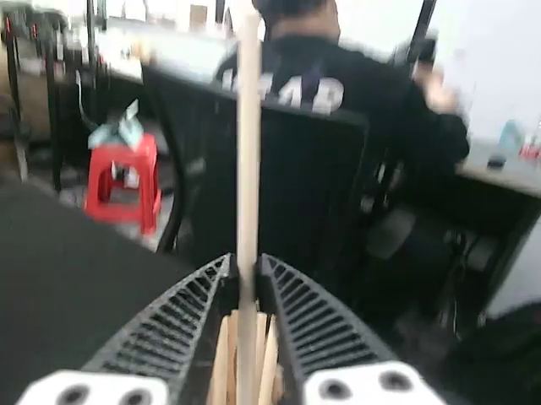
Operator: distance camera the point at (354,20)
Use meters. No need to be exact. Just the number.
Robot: 1.79
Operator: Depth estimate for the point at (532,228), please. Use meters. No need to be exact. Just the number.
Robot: 1.34
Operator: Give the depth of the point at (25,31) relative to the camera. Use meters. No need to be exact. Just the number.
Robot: 1.71
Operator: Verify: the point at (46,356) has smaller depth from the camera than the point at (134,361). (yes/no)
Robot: no
